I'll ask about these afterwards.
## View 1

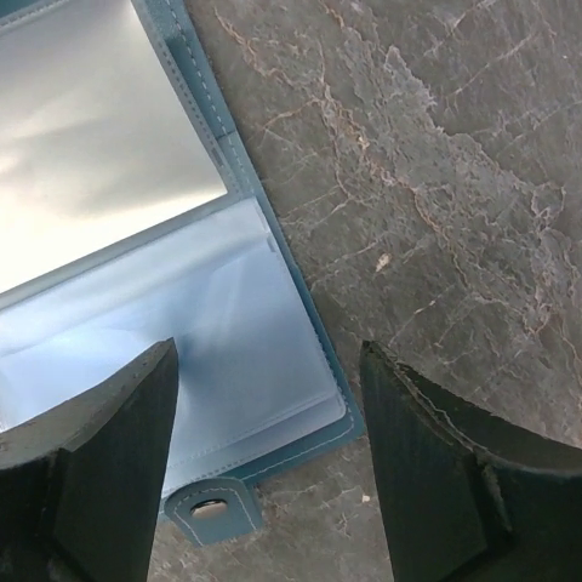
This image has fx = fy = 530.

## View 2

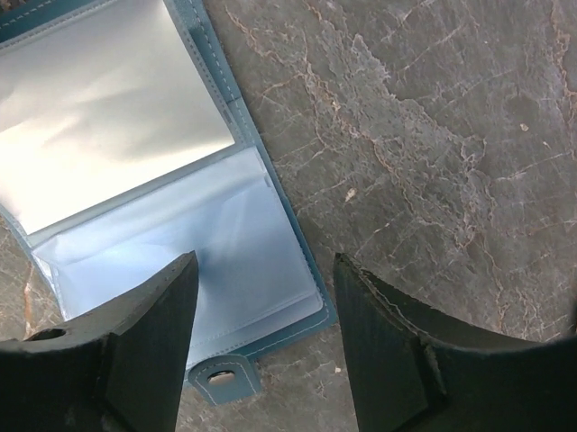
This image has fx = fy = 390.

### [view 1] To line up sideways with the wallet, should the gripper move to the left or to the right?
left

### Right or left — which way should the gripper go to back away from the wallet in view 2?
right

